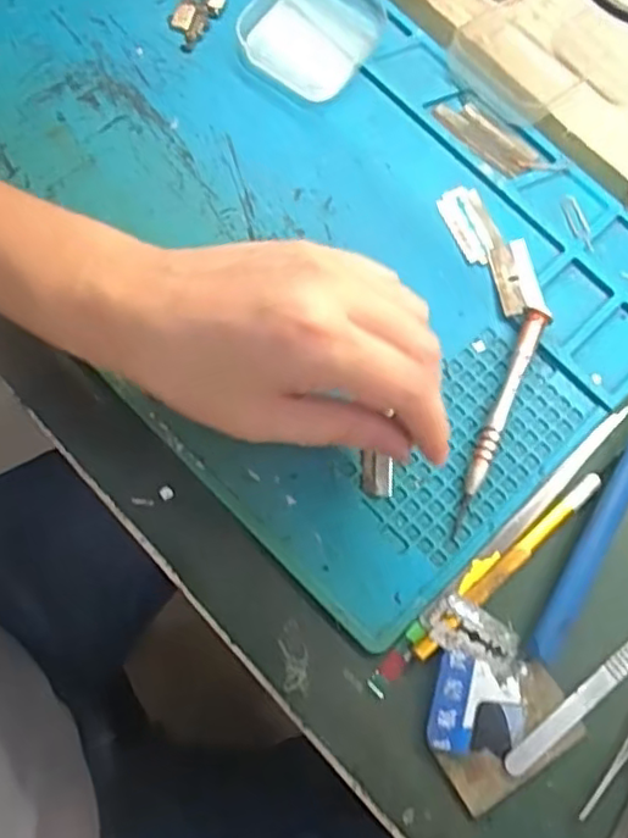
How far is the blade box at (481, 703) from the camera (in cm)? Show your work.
Opposite edges: (461, 649), (461, 758)
True size across the view ~ 4.5 cm
Size in pixels = 758 - 649 = 109 px
Focal length ~ 730 px
Distance = focal length * true size / size in pixels = 730 * 4.5 / 109 = 30.1 cm
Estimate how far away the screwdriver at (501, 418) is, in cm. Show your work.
Opposite edges: (539, 307), (454, 532)
True size across the view ~ 11.0 cm
Size in pixels = sqrt((539 - 454)**2 + (532 - 307)**2) = 241 px
Distance = focal length * true size / size in pixels = 730 * 11.0 / 241 = 33.3 cm
